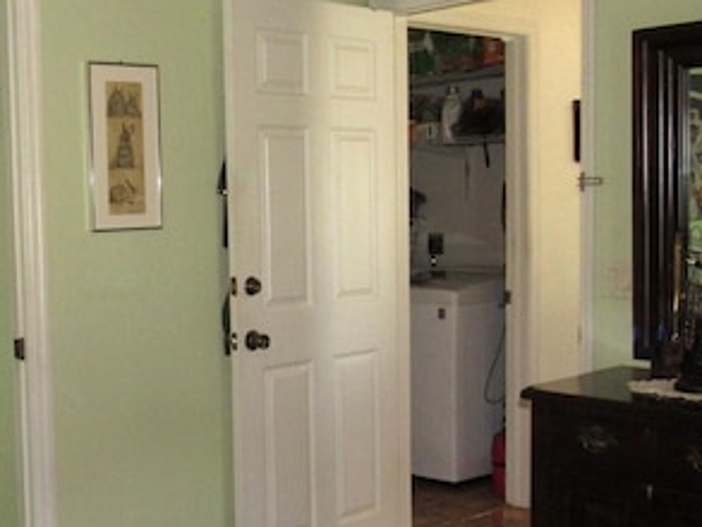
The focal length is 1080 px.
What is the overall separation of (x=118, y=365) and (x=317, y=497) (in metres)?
0.90

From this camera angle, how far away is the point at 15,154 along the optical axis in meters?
3.26

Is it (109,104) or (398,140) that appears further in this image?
(398,140)

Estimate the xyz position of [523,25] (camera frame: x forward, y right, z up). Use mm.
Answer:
(4882, 740, 1037)

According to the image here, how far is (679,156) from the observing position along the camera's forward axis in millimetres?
3350

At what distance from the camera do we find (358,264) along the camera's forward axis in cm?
404

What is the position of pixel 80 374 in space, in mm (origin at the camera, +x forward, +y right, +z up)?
(3395, -872, -359)

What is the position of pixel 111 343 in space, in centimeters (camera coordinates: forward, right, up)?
(348, -79, -26)

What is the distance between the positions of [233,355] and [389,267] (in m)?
0.83

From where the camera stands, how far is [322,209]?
3874mm

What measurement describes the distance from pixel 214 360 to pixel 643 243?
1.47 metres

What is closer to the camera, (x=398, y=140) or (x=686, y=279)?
(x=686, y=279)

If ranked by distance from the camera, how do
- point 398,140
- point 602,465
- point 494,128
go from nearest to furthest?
point 602,465 → point 398,140 → point 494,128

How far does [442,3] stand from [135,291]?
5.10 feet

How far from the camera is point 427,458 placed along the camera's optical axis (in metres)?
5.37

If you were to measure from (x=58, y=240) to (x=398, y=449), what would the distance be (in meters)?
1.62

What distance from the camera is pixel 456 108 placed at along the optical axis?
5.79 metres

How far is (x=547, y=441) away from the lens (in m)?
3.08

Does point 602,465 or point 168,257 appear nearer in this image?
point 602,465

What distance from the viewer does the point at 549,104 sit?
4.98m

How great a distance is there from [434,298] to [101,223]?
2.23m

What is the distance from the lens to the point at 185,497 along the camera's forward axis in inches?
147

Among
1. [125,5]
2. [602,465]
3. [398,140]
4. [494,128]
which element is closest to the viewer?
[602,465]
